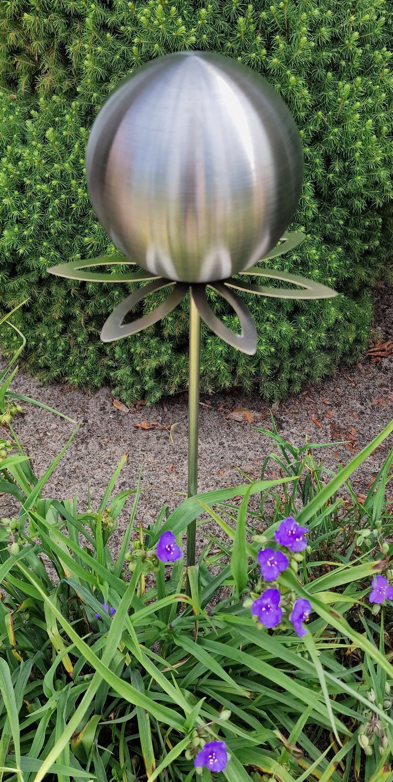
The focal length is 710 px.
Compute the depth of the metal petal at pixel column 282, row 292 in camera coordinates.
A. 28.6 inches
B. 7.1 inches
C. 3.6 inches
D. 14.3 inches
A
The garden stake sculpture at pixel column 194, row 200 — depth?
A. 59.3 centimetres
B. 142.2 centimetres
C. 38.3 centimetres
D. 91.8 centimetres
A
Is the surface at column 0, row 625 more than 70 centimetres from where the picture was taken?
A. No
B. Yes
B
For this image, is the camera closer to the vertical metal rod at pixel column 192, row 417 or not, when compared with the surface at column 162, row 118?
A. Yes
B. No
B
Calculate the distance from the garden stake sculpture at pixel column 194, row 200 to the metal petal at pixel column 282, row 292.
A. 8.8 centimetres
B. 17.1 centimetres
B
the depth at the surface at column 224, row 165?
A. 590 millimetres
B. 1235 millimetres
A
